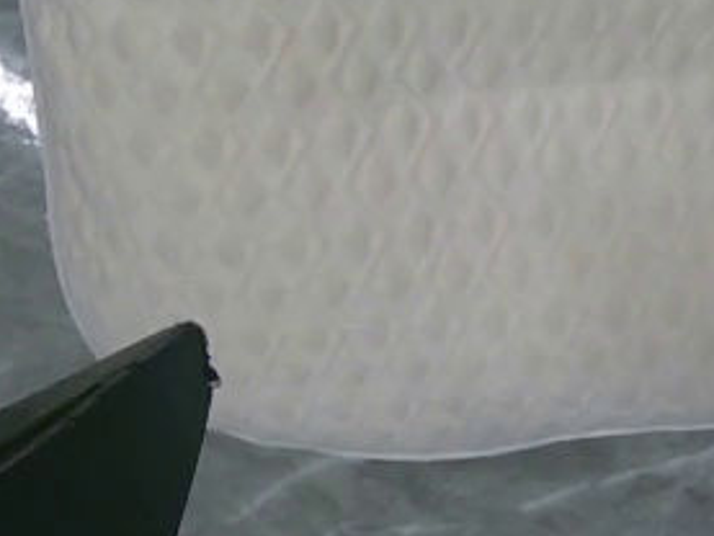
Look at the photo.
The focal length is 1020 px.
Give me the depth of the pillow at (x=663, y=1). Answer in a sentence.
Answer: Along the camera's viewing axis, the pillow at (x=663, y=1) is 0.244 metres out.
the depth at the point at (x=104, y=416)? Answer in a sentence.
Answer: Looking through the camera, the point at (x=104, y=416) is about 0.122 metres away.
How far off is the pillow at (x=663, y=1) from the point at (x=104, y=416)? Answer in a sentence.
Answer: The straight-line distance between the point at (x=104, y=416) and the pillow at (x=663, y=1) is 0.181 metres.
